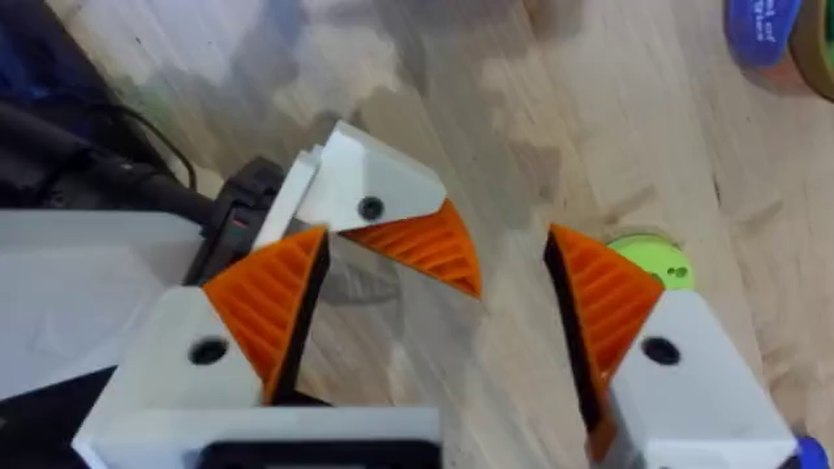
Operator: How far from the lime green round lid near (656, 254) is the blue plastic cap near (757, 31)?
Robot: 17.0 centimeters.
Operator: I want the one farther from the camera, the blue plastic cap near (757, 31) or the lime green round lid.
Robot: The lime green round lid.
